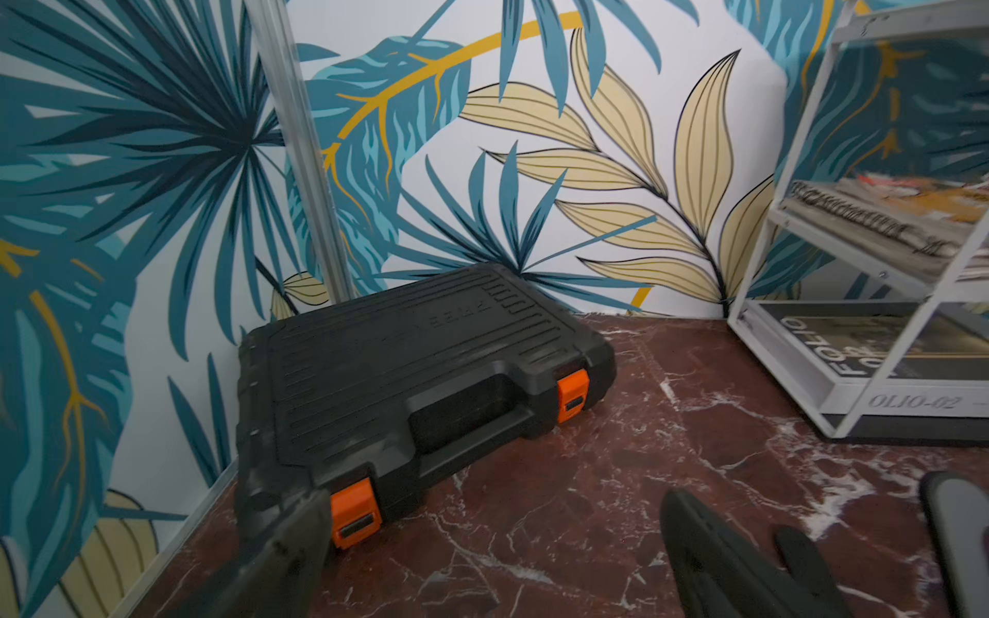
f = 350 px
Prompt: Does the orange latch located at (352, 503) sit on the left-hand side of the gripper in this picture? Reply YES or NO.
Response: YES

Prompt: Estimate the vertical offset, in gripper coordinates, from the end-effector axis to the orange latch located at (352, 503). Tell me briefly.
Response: Shift 153 millimeters down.

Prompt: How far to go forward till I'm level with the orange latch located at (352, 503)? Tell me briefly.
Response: About 109 millimeters along the axis.

